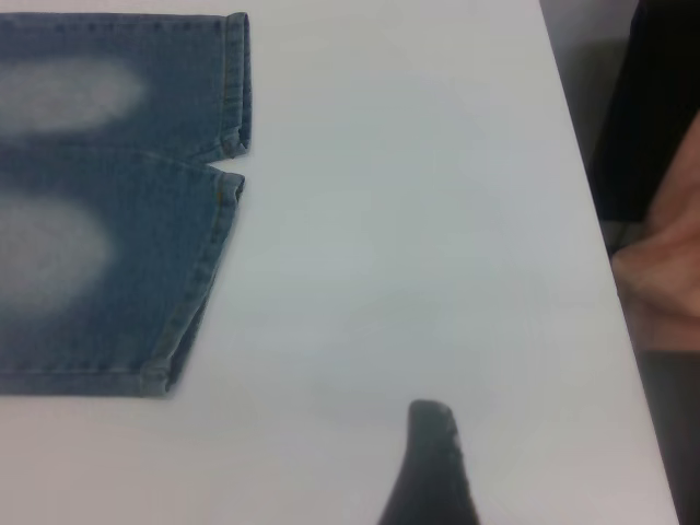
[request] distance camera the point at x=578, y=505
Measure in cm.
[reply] 39 cm
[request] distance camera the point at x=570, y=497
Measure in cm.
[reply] 40 cm
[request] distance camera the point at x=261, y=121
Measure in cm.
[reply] 57 cm
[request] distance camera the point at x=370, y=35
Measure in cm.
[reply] 63 cm
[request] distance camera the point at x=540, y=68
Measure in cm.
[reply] 60 cm
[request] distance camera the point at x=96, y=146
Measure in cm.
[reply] 55 cm
